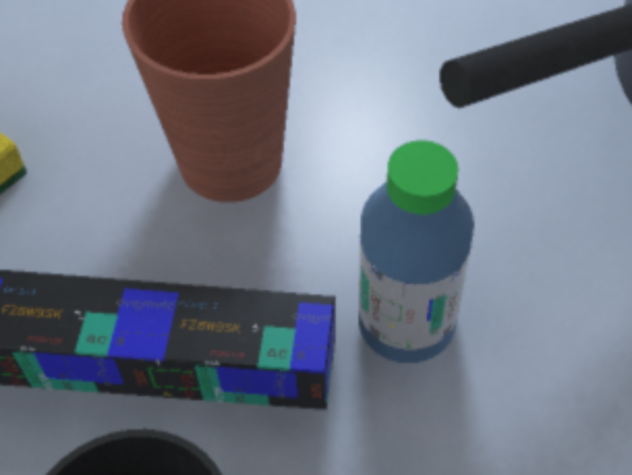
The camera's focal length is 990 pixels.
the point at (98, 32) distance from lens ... 64.2 centimetres
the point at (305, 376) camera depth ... 46.1 centimetres
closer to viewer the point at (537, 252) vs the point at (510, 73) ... the point at (510, 73)
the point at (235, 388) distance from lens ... 47.9 centimetres
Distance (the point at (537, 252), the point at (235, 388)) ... 18.3 centimetres
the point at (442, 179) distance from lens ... 40.9 centimetres
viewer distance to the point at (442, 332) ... 48.6 centimetres
